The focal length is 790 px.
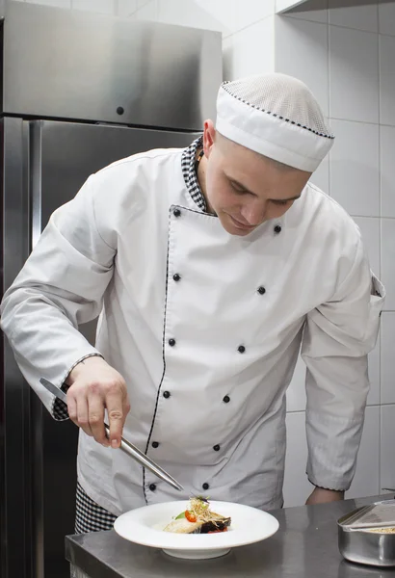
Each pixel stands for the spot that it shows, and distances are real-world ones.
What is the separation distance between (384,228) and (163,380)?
48.8 inches

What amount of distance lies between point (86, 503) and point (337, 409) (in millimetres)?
585

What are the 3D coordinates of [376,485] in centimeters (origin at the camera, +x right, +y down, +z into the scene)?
(58, 63, 255)

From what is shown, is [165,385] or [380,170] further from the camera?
[380,170]

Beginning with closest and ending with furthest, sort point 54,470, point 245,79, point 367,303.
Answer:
point 245,79 → point 367,303 → point 54,470

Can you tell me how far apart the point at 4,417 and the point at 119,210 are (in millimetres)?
1007

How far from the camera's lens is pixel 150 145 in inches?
96.5

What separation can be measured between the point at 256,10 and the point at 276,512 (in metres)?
1.63

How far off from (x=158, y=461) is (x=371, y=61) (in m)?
1.55

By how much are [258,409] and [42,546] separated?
99 centimetres

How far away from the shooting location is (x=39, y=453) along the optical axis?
91.5 inches

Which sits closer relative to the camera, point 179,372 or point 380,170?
point 179,372

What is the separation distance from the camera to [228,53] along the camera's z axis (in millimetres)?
2625

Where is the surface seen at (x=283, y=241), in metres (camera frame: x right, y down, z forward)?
(0.18, -0.10, 1.61)

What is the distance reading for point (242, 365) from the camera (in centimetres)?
158

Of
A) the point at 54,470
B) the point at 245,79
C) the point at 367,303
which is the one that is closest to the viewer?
the point at 245,79

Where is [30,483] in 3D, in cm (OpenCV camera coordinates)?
(-50, 58, 236)

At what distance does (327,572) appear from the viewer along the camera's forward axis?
112 cm

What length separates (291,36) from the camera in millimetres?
2395

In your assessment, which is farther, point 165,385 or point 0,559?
point 0,559

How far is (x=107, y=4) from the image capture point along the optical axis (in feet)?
11.3

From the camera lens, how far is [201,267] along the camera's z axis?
5.20 feet

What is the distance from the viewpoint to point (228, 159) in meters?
1.36
